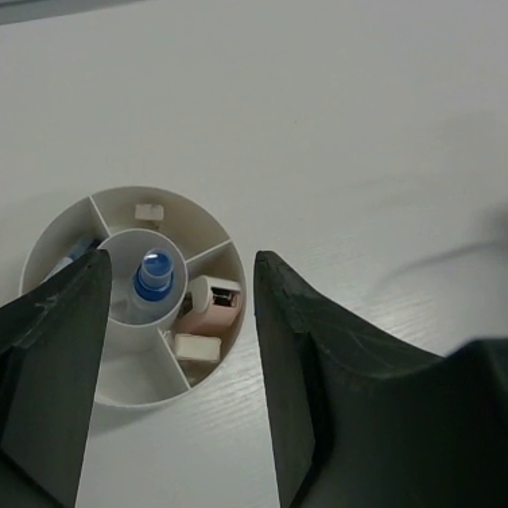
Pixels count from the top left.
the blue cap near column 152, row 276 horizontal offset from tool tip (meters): 0.020 left
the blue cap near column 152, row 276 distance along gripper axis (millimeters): 71
